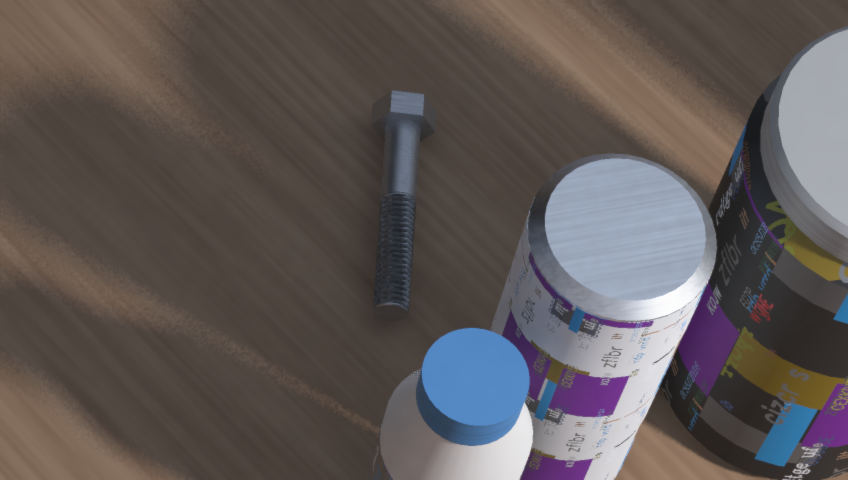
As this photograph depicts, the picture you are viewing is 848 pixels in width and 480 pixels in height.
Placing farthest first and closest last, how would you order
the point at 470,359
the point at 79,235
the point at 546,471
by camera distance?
1. the point at 79,235
2. the point at 546,471
3. the point at 470,359

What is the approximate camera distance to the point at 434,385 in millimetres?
728

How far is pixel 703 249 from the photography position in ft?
2.396

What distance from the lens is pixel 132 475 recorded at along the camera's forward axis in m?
0.821

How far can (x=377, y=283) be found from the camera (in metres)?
0.853

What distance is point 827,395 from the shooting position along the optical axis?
79.0 centimetres

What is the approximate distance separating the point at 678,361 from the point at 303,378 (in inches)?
4.67

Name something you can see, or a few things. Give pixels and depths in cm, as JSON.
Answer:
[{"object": "can", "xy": [602, 305], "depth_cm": 72.0}]

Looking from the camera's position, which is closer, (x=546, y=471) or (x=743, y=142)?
(x=743, y=142)

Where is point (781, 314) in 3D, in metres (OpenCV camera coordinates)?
(0.103, 0.021, 0.764)

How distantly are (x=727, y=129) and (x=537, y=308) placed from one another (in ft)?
0.651

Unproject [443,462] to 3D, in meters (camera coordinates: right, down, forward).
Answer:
(0.005, 0.062, 0.742)

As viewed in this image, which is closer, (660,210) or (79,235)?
(660,210)

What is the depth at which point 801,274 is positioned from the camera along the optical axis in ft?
2.441

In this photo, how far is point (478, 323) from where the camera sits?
2.831ft

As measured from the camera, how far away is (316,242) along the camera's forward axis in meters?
0.870

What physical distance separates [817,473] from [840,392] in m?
0.058

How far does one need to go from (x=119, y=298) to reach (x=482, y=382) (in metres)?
0.166
